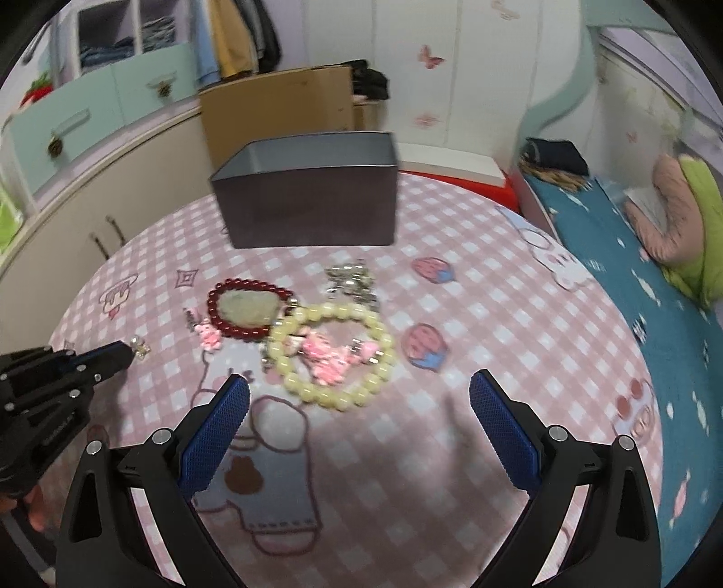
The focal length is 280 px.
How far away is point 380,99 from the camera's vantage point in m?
1.043

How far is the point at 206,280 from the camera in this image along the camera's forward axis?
20.5 centimetres

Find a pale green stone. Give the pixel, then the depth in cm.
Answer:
(248, 308), 17.4 cm

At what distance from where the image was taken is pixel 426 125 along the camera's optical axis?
1.229 meters

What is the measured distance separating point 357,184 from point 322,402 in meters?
0.141

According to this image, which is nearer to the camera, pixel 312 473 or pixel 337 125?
pixel 312 473

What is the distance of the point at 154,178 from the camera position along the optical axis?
0.627 m

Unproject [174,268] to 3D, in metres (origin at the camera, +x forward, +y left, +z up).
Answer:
(0.217, 0.167, 0.030)

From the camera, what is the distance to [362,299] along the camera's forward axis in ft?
0.612

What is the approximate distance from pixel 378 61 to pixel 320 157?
1.290 meters

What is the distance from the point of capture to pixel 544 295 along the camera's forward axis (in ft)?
0.607

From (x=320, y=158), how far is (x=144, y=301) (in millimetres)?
215

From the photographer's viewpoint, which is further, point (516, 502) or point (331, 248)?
point (331, 248)

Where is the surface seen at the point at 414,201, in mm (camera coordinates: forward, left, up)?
(271, -59, 103)

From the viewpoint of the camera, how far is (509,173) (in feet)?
4.096

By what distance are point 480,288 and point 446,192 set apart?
147mm

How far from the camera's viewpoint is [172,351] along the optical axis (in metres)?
0.161

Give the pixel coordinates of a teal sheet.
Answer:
(632, 253)
